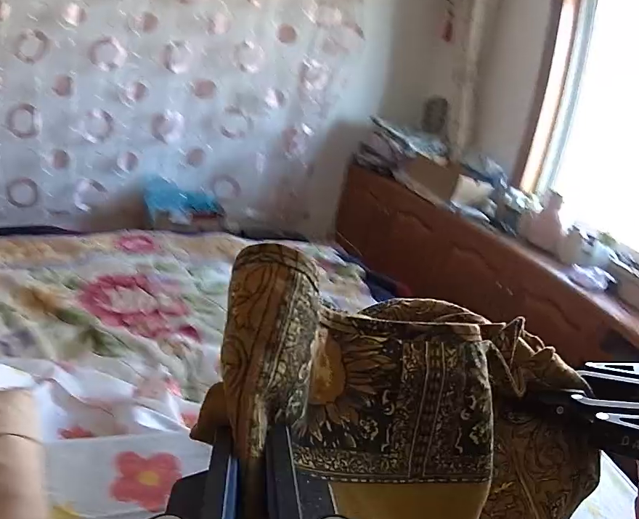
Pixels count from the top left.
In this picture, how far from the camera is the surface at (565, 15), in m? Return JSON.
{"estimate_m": 1.66}
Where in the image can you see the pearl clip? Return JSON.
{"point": null}
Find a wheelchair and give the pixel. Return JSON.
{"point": null}
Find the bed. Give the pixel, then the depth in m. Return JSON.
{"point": [119, 308], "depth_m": 0.89}
